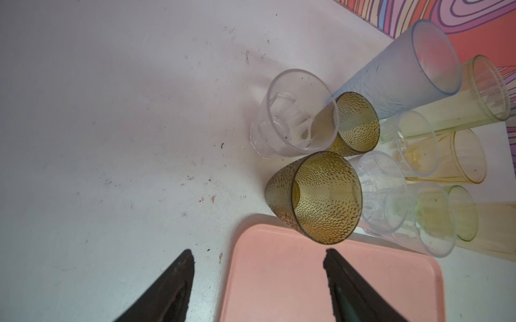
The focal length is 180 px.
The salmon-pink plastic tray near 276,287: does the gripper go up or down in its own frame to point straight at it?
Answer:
down
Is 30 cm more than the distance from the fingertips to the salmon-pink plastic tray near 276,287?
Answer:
yep
